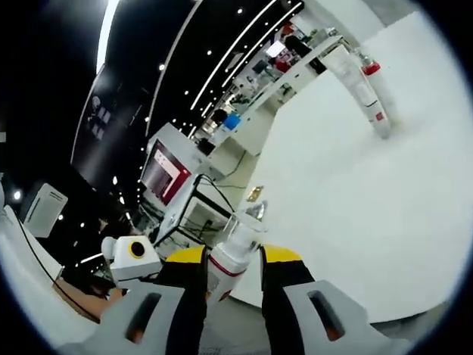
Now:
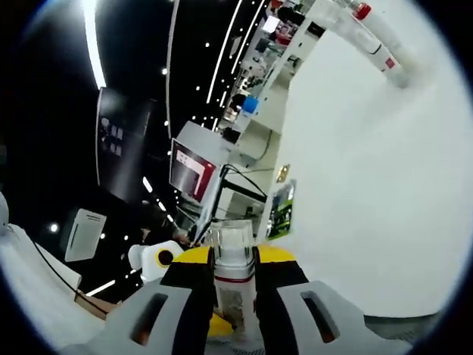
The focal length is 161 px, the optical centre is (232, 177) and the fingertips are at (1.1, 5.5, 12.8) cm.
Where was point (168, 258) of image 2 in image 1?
[140, 250]
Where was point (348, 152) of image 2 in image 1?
[323, 184]
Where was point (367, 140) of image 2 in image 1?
[343, 176]
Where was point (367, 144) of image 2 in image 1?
[342, 180]
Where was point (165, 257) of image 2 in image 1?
[137, 249]
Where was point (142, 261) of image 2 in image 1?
[115, 251]
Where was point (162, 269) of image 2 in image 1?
[135, 259]
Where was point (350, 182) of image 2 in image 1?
[321, 209]
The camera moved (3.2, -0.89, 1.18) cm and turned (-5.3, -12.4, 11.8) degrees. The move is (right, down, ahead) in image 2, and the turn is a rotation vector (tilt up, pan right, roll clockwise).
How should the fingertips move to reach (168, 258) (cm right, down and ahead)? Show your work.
Same point in image 1: (140, 250)
Lens distortion: large, but it mostly cancels out here
With the camera's turn undone = (140, 250) rotated by (5.3, 12.4, -11.8) degrees = (197, 239)
Shift in x = 197 - 168 = 29 px
Pixels from centre = 197 - 232 = -35 px
Depth = (focal length * move right - pixels from centre * move ahead) / shift = (161 * 3.2 - (-35) * 1.18) / 29 = (515.2 - (-41.3)) / 29 = 556.5 / 29 = 19.2 cm
Right of the camera ≈ -9.1 cm
Down from the camera ≈ 11.5 cm
From the fingertips = (right, down, depth) - fingertips = (-9.1, 11.5, 19.2) - (1.1, 5.5, 12.8) = (-10.2, 6.0, 6.4) cm
Between the fingers? no
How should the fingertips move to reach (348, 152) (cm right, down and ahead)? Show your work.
Same point in image 1: (323, 184)
Lens distortion: too large to triangulate
Depth by eye ≈ 24.7 cm
Right of the camera ≈ 22.2 cm
Down from the camera ≈ -4.7 cm
From the fingertips = (right, down, depth) - fingertips = (22.2, -4.7, 24.7) - (1.1, 5.5, 12.8) = (21.1, -10.2, 11.9) cm
Between the fingers? no
